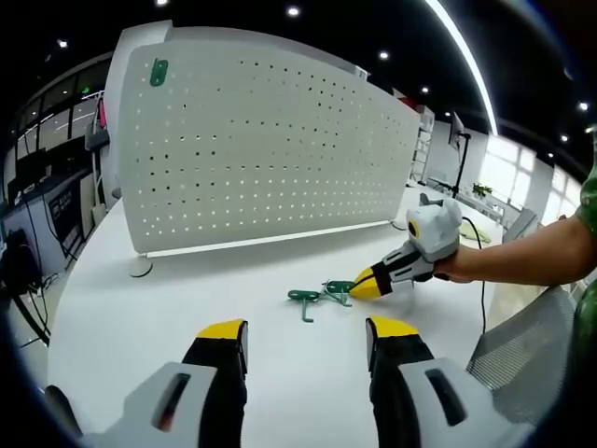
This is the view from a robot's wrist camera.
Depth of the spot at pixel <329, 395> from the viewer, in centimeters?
14.9cm.
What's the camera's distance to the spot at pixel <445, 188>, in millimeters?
1699mm.
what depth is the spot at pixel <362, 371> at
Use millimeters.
178mm.
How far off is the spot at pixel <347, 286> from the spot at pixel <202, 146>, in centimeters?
31.3cm.
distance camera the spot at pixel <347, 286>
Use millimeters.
293mm.
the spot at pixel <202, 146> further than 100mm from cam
Yep.
